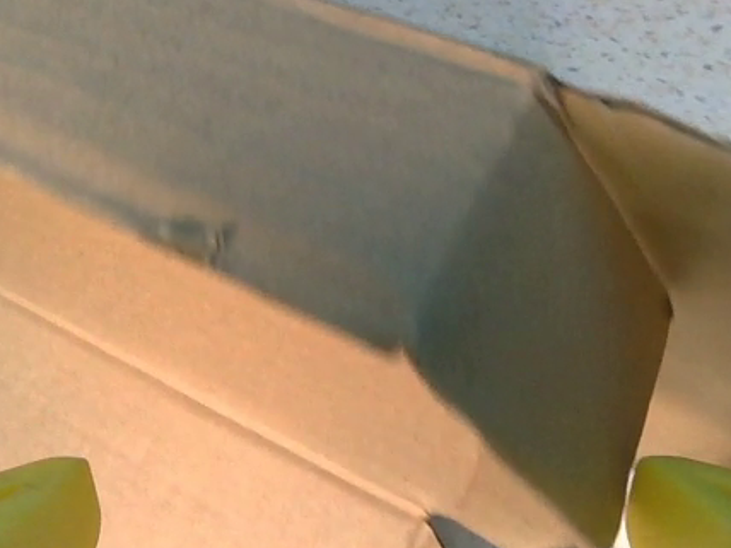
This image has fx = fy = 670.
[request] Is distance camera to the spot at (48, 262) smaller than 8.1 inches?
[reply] no
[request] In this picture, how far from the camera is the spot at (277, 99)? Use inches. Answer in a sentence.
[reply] The range from the camera to the spot at (277, 99) is 3.4 inches.
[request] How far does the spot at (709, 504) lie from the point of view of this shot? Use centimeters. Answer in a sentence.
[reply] The spot at (709, 504) lies at roughly 7.6 centimeters from the camera.
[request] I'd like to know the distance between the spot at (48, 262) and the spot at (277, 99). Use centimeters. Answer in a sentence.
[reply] Going straight from the spot at (48, 262) to the spot at (277, 99) covers 23.0 centimeters.
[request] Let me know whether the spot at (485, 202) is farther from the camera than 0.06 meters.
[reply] yes
